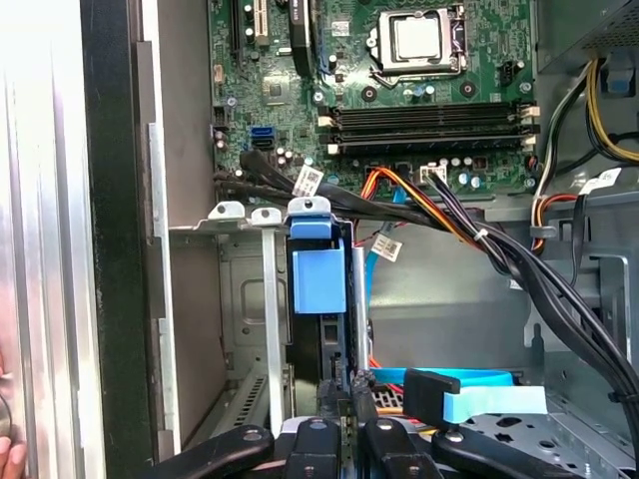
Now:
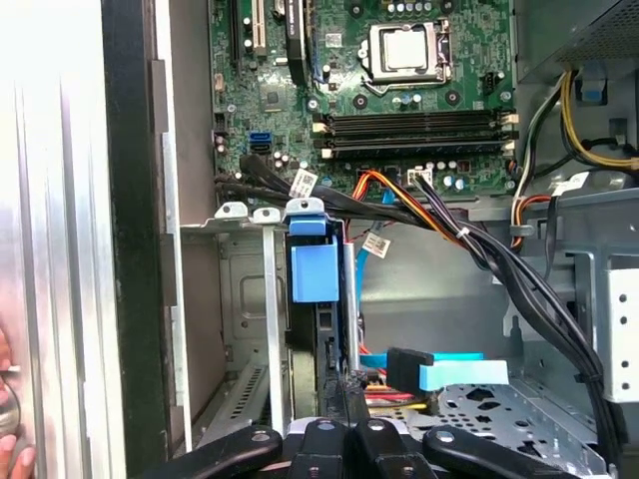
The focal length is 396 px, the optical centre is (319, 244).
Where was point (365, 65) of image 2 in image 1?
[375, 55]
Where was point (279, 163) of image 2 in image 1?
[282, 159]
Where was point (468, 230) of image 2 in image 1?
[487, 231]
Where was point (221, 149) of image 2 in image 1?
[220, 144]
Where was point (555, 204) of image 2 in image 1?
[583, 203]
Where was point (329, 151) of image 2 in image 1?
[336, 146]
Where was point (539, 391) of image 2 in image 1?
[562, 405]
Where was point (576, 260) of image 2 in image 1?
[602, 264]
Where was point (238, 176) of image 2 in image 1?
[238, 173]
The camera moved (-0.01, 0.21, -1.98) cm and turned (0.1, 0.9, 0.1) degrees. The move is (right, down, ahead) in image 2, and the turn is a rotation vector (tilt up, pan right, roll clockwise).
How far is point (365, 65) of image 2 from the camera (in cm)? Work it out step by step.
In image 1: (375, 55)
Lens distortion: small
Without the rotation = (375, 55) rotated by (-0.1, -0.9, -0.1) degrees = (368, 56)
Shift in y = 56 - 65 = -9 px, too small to triangulate
Depth ≈ 32.0 cm
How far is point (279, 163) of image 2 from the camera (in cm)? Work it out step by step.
In image 1: (282, 159)
Lens distortion: small
Without the rotation = (282, 159) rotated by (-0.1, -0.9, -0.1) degrees = (276, 160)
Shift in x = 276 - 279 = -3 px, too small to triangulate
Depth ≈ 31.5 cm
